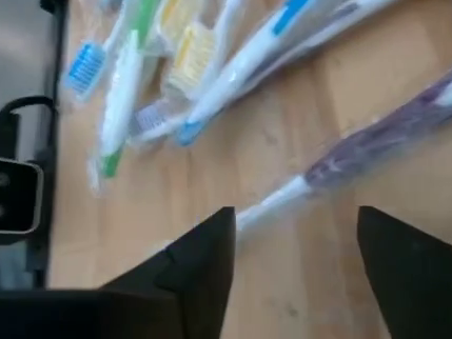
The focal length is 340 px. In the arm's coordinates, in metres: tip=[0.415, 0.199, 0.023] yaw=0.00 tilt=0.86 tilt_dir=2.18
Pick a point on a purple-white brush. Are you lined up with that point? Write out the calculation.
Purple-white brush: pixel (419, 118)
Going straight down, the gripper lands at: (317, 225)
Gap right in the image ~ 0.039 m
Gap up in the image ~ 0.030 m
Image right, in the arm's axes = (cos(yaw), sin(yaw)) = (cos(0.00), sin(0.00)) = (1.000, 0.000)
Image up, in the arm's axes = (-sin(yaw), cos(yaw)) = (0.000, 1.000)
Move = gap right * image right + gap up * image up = 0.039 * (1.000, 0.000) + 0.030 * (0.000, 1.000) = (0.039, 0.030) m
Target = tip + move = (0.415, 0.199) + (0.039, 0.030) = (0.454, 0.229) m
Length of the move = sqrt(0.039**2 + 0.030**2) = 0.049 m
Lined up (within 0.02 m)? 0.049 >= 0.02, so no
